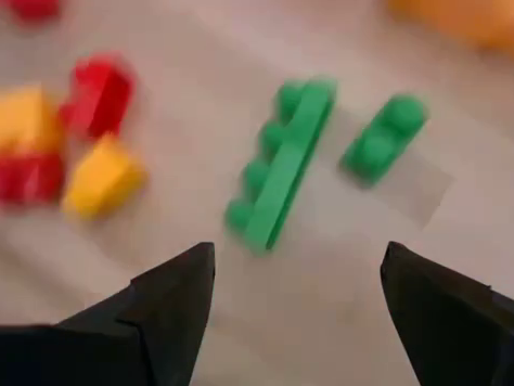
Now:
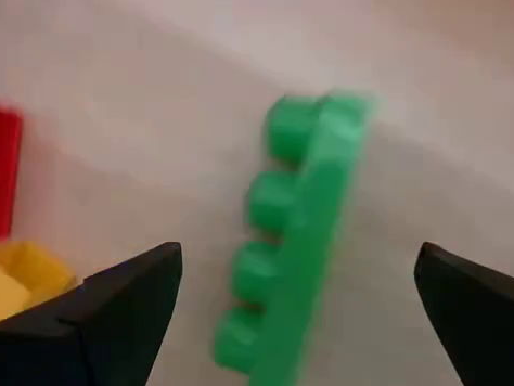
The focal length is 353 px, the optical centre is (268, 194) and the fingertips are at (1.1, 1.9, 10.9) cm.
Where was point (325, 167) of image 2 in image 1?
[306, 116]
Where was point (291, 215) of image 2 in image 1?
[283, 144]
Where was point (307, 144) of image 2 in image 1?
[297, 106]
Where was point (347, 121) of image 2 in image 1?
[319, 95]
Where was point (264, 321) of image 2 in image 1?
[258, 197]
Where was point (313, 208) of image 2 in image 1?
[296, 138]
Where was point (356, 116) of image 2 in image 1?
[325, 93]
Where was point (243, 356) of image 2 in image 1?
[243, 215]
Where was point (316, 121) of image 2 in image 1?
[303, 95]
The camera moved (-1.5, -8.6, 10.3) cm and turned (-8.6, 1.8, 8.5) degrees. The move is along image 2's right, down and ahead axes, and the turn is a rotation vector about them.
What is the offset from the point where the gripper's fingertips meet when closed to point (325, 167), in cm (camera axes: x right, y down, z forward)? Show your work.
Same point in image 1: (306, 116)
Lens distortion: small
Corrected for the turn = (306, 116) rotated by (8.6, -1.8, -8.5) degrees = (280, 54)
Parallax in y = 54 - 167 = -113 px
Pixels from centre = 54 - 194 = -140 px
Depth = (focal length · move down - pixels from centre · move ahead) / parallax = (353 · (-8.6) - (-140) · 10.3) / (-113) = (-3035.8 - (-1442)) / (-113) = -1593.8 / (-113) = 14.1 cm
Right of the camera = (x - centre x) · depth / focal length = (325 - 268) · 14.1 / 353 = 2.3 cm
Down from the camera = (y - centre y) · depth / focal length = (167 - 194) · 14.1 / 353 = -1.1 cm
Offset = (right, down, depth) - fingertips = (2.3, -1.1, 14.1) - (1.1, 1.9, 10.9) = (1.2, -3.0, 3.2) cm
Between the fingers? no
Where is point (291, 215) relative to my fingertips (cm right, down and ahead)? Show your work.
Same point in image 1: (283, 144)
Lens distortion: small
Corrected for the turn = (283, 144) rotated by (8.6, -1.8, -8.5) degrees = (260, 88)
Parallax in y = 88 - 215 = -127 px
Pixels from centre = 88 - 194 = -106 px
Depth = (focal length · move down - pixels from centre · move ahead) / parallax = (353 · (-8.6) - (-106) · 10.3) / (-127) = (-3035.8 - (-1091.8)) / (-127) = -1944 / (-127) = 15.3 cm
Right of the camera = (x - centre x) · depth / focal length = (291 - 268) · 15.3 / 353 = 1.0 cm
Down from the camera = (y - centre y) · depth / focal length = (215 - 194) · 15.3 / 353 = 0.9 cm
Offset = (right, down, depth) - fingertips = (1.0, 0.9, 15.3) - (1.1, 1.9, 10.9) = (-0.1, -1.0, 4.4) cm
Between the fingers? no
